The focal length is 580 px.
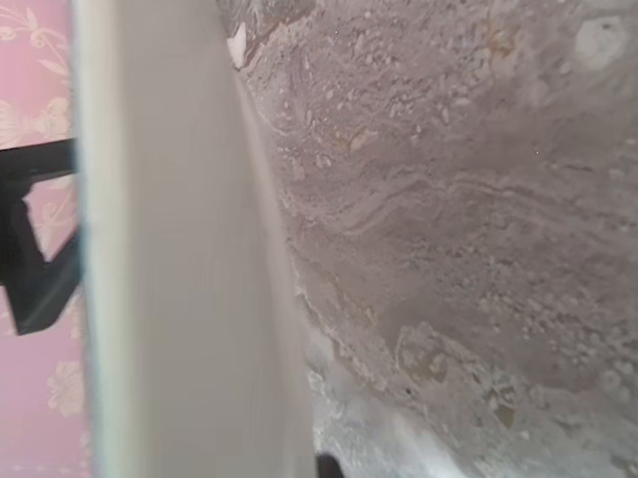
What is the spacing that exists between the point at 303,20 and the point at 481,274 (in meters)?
0.114

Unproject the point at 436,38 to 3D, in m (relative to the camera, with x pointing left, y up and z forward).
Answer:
(-0.032, 0.053, 0.158)

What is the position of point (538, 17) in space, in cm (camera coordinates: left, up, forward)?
(-5.0, 4.8, 13.2)

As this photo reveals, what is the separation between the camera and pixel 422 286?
17.4 cm

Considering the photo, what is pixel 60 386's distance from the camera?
0.606m

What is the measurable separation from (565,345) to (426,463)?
0.204 ft

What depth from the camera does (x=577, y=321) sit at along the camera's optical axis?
13.4 centimetres

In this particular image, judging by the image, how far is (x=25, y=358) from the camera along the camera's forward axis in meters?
0.591

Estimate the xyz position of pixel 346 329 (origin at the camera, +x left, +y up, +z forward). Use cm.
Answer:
(-0.8, -2.8, 20.8)

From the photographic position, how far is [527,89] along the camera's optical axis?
137 millimetres

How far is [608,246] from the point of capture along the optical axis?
0.413 ft

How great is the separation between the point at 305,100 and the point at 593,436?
0.136 metres

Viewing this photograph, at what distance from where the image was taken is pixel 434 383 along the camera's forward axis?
0.174 m

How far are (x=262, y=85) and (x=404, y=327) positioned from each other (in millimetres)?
118

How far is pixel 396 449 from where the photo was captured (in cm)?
19.1

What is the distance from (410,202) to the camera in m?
0.174

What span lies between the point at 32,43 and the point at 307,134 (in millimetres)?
579
